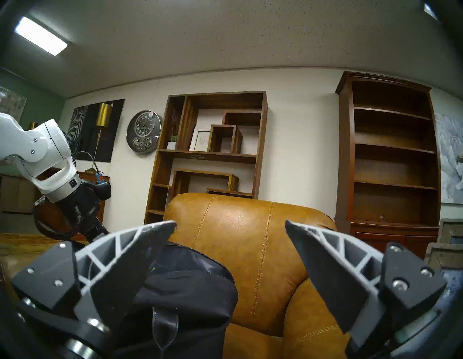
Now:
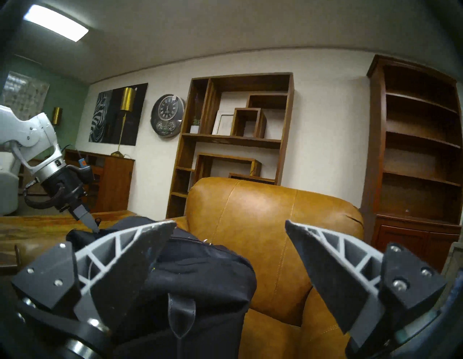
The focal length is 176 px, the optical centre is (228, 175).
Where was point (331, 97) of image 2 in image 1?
[302, 114]
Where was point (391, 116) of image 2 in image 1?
[361, 129]
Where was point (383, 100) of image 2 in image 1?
[351, 114]
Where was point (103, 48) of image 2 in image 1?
[81, 63]
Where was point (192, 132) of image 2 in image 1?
[169, 149]
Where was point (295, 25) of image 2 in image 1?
[269, 46]
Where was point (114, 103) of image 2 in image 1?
[90, 119]
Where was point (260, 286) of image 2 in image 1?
[241, 299]
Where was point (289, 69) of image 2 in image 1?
[263, 87]
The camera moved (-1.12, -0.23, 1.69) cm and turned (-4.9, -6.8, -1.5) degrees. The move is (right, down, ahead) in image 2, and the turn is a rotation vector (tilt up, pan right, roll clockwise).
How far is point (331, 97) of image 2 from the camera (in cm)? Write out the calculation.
Same point in image 1: (302, 114)
Lens distortion: too large to triangulate
Depth ≈ 161.1 cm
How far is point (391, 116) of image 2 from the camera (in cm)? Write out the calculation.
Same point in image 1: (361, 129)
Lens distortion: too large to triangulate
Depth ≈ 134.1 cm
